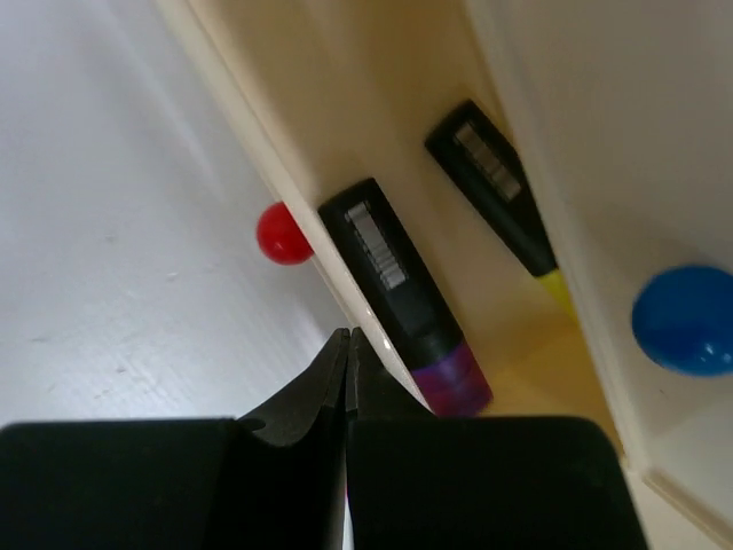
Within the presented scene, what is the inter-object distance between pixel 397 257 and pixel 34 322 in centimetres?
13.0

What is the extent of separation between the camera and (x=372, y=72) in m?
0.162

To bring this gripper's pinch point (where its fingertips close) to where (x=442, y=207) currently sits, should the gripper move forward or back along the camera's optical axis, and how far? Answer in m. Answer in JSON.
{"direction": "forward", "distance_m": 0.029}

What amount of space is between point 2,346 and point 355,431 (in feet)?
0.585

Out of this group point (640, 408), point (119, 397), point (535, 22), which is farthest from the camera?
point (119, 397)

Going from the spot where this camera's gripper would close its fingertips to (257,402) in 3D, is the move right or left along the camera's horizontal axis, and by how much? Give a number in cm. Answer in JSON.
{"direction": "left", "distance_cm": 4.1}

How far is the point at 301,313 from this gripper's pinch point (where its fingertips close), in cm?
4.0

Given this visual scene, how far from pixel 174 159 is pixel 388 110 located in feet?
0.257

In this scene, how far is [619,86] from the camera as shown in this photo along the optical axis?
7.0cm

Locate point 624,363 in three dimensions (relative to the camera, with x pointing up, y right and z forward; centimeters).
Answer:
(-2.1, 6.4, 11.2)

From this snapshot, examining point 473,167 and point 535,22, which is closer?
point 535,22

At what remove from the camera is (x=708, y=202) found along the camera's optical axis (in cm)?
6.7

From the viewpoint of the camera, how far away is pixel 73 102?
14.5 centimetres

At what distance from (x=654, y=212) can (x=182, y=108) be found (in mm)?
144

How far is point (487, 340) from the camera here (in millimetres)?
195

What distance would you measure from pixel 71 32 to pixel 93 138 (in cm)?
3.2

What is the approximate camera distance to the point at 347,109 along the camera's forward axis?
164mm

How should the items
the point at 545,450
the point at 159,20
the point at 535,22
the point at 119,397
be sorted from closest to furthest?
the point at 545,450 → the point at 535,22 → the point at 159,20 → the point at 119,397

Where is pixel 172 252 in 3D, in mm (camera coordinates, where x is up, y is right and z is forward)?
(9, -72, 164)

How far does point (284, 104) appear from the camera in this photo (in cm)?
16.0

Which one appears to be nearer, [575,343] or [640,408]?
[640,408]

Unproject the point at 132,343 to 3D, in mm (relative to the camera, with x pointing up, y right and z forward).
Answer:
(-24, -89, 169)

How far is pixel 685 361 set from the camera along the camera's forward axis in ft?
0.243

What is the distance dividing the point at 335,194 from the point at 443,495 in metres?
0.147

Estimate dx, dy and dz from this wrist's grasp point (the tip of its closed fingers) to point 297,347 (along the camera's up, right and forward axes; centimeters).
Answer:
(-0.9, -2.4, 3.7)

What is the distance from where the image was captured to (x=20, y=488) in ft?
0.101

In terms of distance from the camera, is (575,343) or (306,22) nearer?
(306,22)
